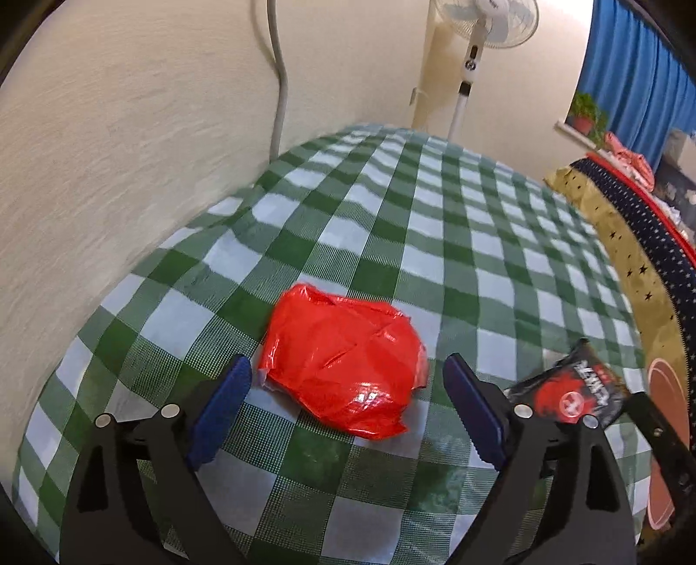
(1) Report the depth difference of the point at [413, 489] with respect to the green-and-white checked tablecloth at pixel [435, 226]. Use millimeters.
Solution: -134
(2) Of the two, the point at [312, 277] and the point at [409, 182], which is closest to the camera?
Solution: point at [312, 277]
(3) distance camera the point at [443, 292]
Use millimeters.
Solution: 173
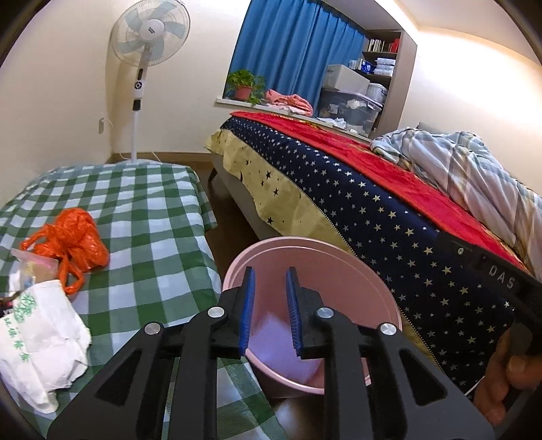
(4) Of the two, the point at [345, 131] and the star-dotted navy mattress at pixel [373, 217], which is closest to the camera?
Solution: star-dotted navy mattress at pixel [373, 217]
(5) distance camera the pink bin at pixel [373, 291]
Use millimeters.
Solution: 296
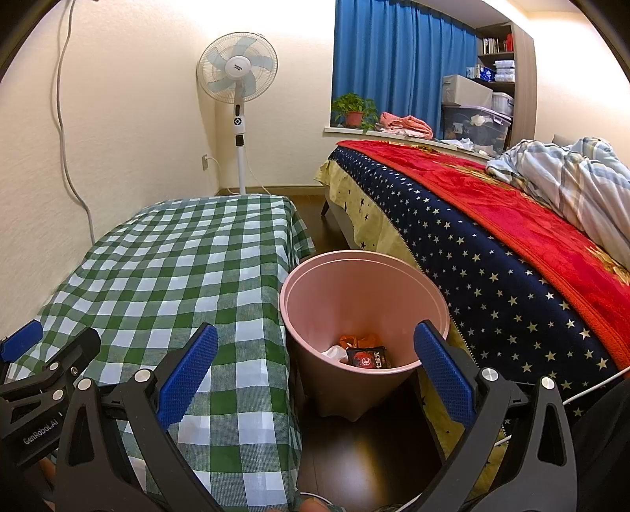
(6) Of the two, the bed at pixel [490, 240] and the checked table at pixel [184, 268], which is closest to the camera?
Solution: bed
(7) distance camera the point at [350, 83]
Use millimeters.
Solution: 1786
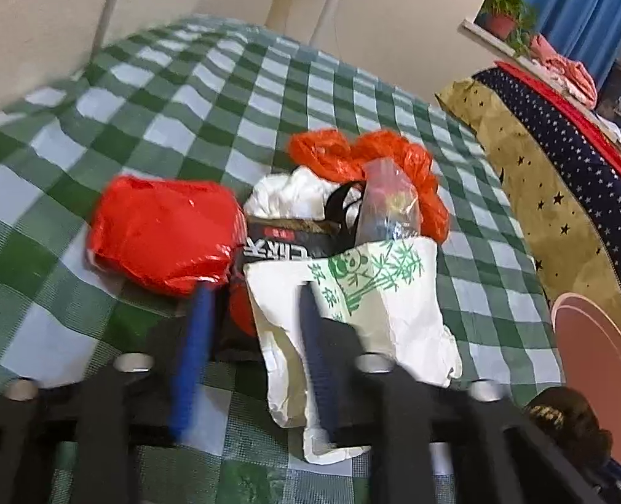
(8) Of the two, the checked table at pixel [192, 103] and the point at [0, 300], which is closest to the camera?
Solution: point at [0, 300]
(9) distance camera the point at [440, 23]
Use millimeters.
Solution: 1268
